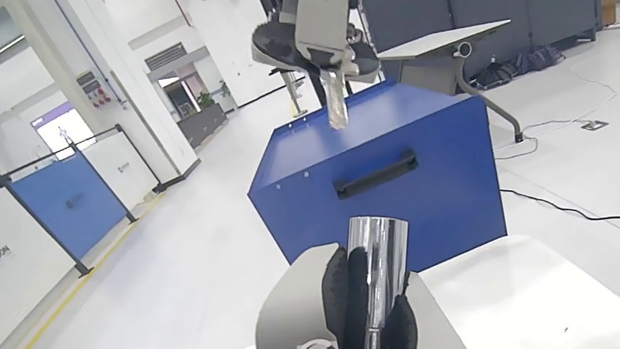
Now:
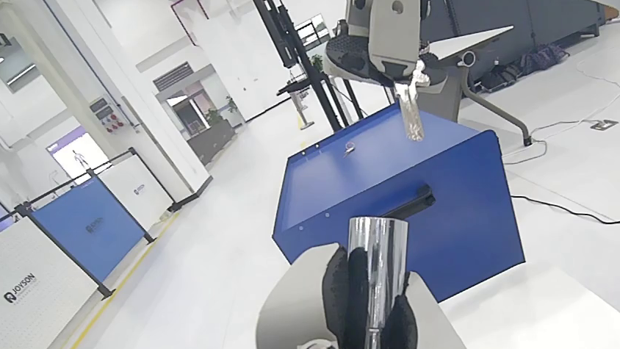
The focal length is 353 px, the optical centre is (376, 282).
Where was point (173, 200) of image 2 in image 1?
[159, 180]
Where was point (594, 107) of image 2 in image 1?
[586, 108]
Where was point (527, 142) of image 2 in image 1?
[518, 139]
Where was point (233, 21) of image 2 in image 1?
[230, 4]
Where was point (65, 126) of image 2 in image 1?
[52, 101]
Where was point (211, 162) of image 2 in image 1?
[200, 145]
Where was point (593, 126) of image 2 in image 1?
[584, 126]
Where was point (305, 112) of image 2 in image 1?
[299, 101]
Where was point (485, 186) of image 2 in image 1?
[471, 155]
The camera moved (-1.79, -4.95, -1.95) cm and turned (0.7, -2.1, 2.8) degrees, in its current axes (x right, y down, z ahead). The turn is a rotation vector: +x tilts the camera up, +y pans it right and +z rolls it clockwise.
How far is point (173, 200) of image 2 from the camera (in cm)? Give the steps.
Same point in image 1: (159, 180)
Lens distortion: too large to triangulate
Depth by eye ≈ 580.5 cm
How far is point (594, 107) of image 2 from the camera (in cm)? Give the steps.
Same point in image 1: (586, 108)
Lens distortion: too large to triangulate
Depth by eye ≈ 256.6 cm
